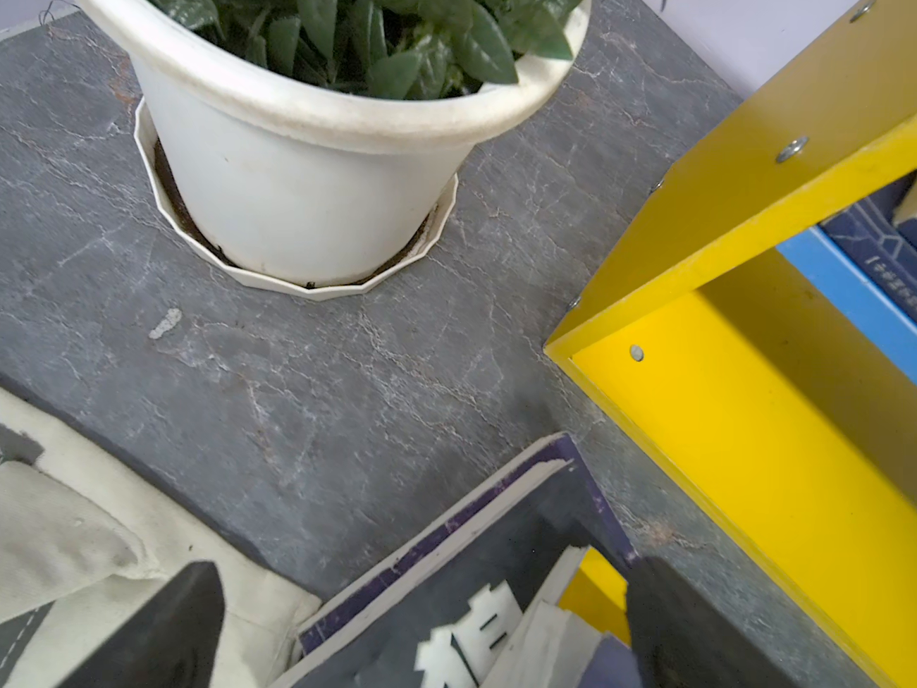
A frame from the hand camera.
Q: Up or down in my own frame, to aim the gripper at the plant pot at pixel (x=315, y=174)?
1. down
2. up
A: 2
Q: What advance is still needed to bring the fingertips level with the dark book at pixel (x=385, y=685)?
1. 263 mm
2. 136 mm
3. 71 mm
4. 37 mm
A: 4
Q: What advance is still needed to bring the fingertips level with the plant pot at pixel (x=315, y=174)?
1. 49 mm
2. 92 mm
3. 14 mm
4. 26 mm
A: 2
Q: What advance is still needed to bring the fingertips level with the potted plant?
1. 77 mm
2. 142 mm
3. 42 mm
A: 1
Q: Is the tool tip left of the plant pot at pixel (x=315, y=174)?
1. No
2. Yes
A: 1
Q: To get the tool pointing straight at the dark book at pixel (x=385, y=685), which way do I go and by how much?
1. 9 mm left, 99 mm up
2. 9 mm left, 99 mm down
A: 2
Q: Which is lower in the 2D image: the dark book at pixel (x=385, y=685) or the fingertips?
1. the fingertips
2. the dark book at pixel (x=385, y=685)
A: 2
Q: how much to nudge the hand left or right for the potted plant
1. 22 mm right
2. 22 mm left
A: 2
